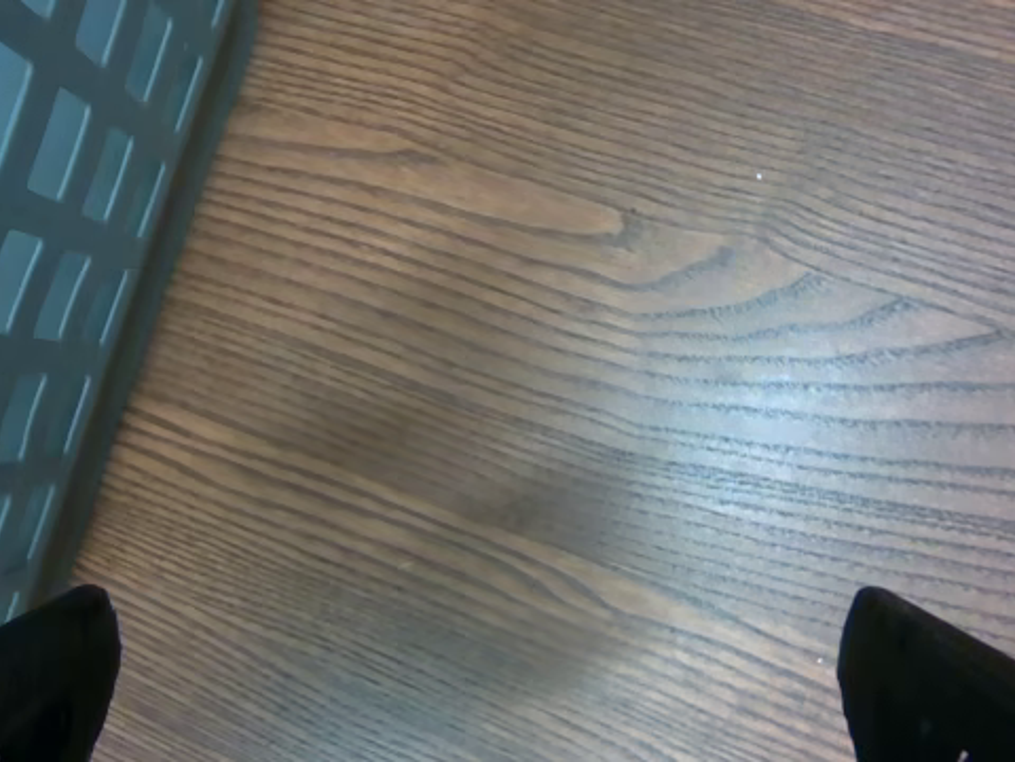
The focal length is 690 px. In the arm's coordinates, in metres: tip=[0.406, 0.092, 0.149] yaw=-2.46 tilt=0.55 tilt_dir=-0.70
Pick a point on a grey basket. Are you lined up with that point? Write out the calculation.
Grey basket: pixel (7, 125)
Going straight down, the gripper lands at: (512, 511)
Gap right in the image ~ -0.107 m
Gap up in the image ~ 0.093 m
Image right, in the arm's axes = (cos(yaw), sin(yaw)) = (cos(-2.46), sin(-2.46)) = (-0.777, -0.630)
Image up, in the arm's axes = (-sin(yaw), cos(yaw)) = (0.630, -0.777)
Move = gap right * image right + gap up * image up = -0.107 * (-0.777, -0.630) + 0.093 * (0.630, -0.777) = (0.142, -0.005) m
Target = tip + move = (0.406, 0.092) + (0.142, -0.005) = (0.548, 0.087) m
Distance to move = sqrt(0.142**2 + (-0.005)**2) = 0.142 m
Lined up (within 0.02 m)? 0.142 >= 0.02, so no
